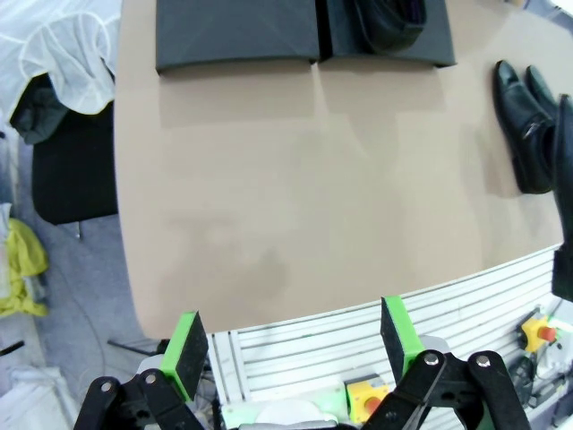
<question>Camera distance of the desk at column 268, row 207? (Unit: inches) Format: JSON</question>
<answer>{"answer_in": 17.2}</answer>
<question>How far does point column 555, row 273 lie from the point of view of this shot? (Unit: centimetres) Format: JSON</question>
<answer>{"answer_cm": 33.2}</answer>
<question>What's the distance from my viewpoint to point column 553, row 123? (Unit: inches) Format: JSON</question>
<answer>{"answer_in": 16.7}</answer>
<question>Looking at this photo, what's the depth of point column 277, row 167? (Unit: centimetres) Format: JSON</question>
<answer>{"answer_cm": 44.0}</answer>
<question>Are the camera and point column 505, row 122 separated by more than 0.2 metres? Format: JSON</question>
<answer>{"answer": true}</answer>
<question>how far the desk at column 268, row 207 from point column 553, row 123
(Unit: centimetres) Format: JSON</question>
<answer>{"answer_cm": 52.4}</answer>
